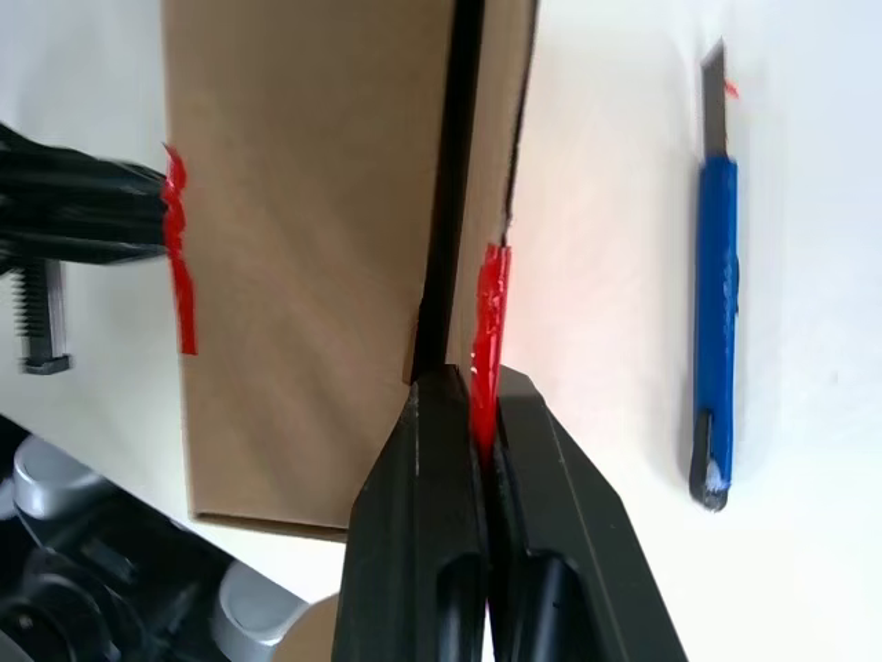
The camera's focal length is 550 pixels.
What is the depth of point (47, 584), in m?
0.353
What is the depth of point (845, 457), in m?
0.177
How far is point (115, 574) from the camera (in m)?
0.372
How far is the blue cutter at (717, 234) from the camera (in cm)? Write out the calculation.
Physical size: about 15.1 cm
Edges: (710, 509), (723, 50)
Size in pixels = sqrt((723 - 710)^2 + (509 - 50)^2) = 459 px
Depth = focal length * physical size / size in pixels = 550 * 15.1 / 459 = 18.1 cm
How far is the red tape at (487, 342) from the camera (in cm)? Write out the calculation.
Physical size: about 2.9 cm
Edges: (478, 452), (496, 246)
Size in pixels = sqrt((496 - 478)^2 + (452 - 246)^2) = 207 px
Depth = focal length * physical size / size in pixels = 550 * 2.9 / 207 = 7.7 cm
